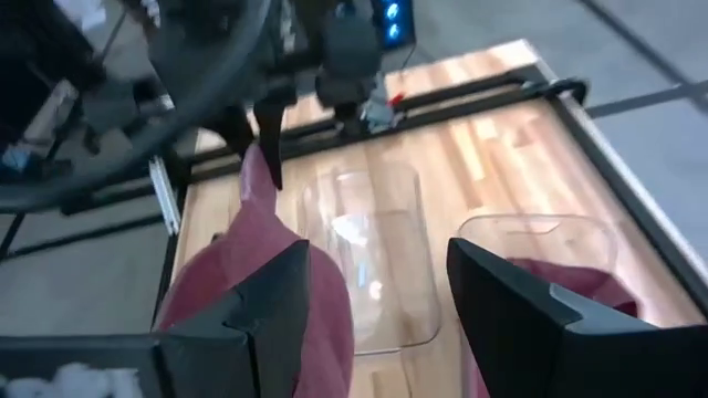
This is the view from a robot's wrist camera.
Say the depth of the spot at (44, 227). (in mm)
Close to 2032 millimetres.
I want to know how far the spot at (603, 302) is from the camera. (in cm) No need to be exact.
It's 36 centimetres away.
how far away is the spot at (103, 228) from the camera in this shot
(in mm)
About 1936 millimetres from the camera.
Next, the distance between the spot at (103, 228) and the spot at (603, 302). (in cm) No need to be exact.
The distance is about 225 centimetres.
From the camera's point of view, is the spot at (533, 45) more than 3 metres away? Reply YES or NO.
NO
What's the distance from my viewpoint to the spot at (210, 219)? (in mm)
Roughly 686 millimetres.
